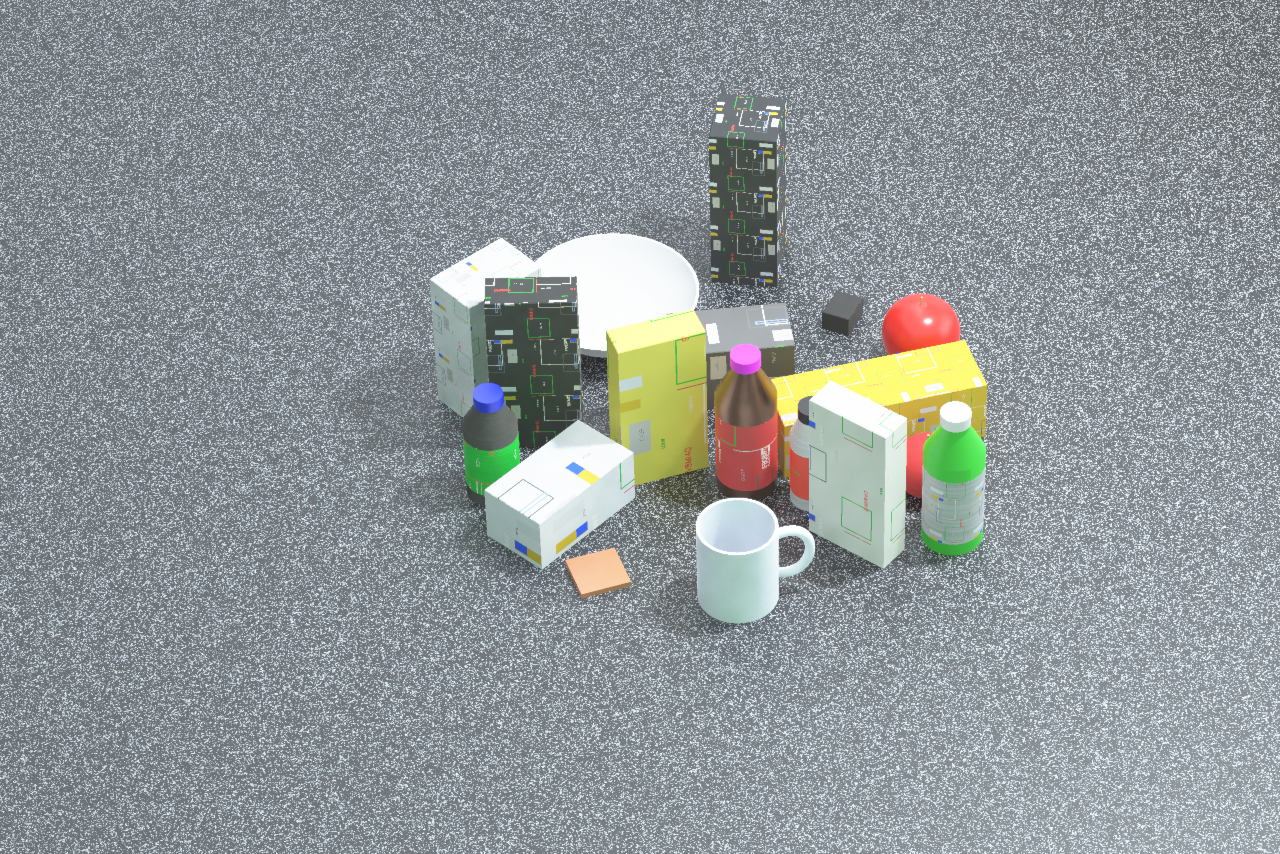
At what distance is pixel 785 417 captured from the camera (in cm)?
449.2

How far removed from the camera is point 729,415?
443.5cm

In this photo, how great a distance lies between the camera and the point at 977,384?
14.833 ft

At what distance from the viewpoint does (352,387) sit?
4.648m

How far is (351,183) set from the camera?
16.043 feet

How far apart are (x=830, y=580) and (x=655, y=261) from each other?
0.483 meters

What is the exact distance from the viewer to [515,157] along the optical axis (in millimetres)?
4916

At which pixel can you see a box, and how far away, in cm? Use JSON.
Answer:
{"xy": [659, 394], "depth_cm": 445.7}

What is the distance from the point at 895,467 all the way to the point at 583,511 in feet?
1.045

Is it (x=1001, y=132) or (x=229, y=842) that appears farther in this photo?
(x=1001, y=132)

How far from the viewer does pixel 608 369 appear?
14.629 feet

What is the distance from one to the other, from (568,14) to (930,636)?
1057 millimetres

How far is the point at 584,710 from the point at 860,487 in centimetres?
34.9

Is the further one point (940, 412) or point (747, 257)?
point (747, 257)

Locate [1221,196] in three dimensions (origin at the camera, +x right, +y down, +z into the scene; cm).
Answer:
(62.1, -24.6, 483.8)

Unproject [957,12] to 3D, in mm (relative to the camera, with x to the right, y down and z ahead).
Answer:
(356, -465, 5086)

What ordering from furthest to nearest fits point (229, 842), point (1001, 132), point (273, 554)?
point (1001, 132), point (273, 554), point (229, 842)

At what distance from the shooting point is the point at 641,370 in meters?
4.428
